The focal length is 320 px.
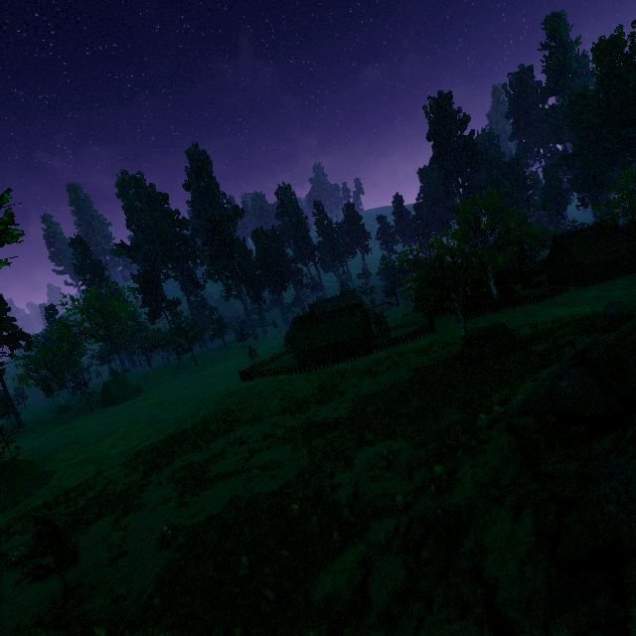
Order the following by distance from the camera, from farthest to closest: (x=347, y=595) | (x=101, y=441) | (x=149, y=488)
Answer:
(x=101, y=441) → (x=149, y=488) → (x=347, y=595)

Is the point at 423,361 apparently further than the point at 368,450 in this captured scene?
Yes

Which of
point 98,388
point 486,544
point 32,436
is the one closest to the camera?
point 486,544

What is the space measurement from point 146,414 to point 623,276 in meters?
71.8

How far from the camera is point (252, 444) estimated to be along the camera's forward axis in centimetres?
2466

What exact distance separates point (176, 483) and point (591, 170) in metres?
107

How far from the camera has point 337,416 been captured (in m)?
24.6

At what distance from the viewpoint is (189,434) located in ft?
107

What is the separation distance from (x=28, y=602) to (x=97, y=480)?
14945mm

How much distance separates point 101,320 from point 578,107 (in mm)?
120934

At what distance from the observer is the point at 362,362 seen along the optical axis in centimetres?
3953

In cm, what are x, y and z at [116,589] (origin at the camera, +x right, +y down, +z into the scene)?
(-804, 1086, 1271)

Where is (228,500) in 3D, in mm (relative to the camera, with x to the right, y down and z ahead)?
(-4821, 9775, 17047)

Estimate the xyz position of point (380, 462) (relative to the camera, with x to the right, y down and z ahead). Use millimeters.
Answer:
(2559, 5957, 13102)

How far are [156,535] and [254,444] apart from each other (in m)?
9.10

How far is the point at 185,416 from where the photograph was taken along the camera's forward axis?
38.4 metres

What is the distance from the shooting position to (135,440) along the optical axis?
122ft

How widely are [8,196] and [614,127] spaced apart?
10718 cm

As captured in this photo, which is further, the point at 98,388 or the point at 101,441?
the point at 98,388

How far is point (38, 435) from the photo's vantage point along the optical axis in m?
56.7

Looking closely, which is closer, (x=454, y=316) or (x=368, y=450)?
(x=368, y=450)

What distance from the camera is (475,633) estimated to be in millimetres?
4902

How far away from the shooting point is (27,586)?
15398mm
